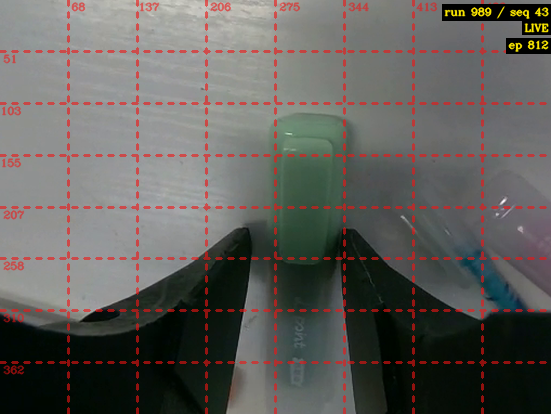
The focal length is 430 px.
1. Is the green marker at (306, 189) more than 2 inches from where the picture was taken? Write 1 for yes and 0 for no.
1
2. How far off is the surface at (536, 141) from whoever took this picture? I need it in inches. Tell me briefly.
I'd estimate 5.0 inches.
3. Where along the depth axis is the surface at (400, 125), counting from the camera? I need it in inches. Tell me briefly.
5.2 inches from the camera.
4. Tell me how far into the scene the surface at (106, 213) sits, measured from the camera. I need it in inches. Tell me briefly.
Approximately 6.1 inches.
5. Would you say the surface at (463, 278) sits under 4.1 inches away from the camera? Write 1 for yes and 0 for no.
0
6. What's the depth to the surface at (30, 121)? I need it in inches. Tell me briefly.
Close to 5.7 inches.
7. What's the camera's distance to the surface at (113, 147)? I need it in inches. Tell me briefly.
About 5.7 inches from the camera.
